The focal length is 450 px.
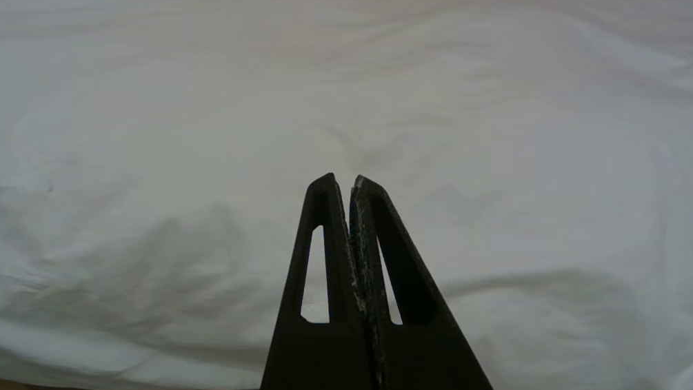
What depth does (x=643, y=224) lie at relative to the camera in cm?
35.1

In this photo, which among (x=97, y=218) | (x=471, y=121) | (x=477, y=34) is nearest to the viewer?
(x=97, y=218)

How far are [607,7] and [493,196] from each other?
1.714ft

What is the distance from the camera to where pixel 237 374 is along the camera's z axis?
401 millimetres

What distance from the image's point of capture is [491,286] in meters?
0.337

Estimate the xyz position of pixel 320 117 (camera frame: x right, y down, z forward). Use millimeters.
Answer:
(-22, -64, 371)

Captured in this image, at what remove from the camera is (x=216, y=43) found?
0.435m

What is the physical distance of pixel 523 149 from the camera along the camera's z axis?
37.3 centimetres

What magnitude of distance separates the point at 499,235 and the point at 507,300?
4.9 cm

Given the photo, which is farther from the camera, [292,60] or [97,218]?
[292,60]

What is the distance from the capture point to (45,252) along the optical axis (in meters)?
0.321

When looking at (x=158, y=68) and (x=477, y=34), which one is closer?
(x=158, y=68)

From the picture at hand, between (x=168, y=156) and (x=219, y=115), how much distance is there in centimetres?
5.5

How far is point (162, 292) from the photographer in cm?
32.8

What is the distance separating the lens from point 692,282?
353mm

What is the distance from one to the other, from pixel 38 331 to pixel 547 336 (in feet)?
1.331

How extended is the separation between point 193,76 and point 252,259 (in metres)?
0.180

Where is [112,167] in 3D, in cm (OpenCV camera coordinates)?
(-18.2, -2.1, 33.4)

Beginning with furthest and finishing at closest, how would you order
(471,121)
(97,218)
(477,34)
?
(477,34) → (471,121) → (97,218)

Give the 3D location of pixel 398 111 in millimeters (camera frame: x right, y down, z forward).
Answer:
(44, -71, 386)

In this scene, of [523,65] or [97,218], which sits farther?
[523,65]

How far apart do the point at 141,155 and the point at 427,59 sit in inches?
11.01

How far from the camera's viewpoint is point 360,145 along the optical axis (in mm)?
365
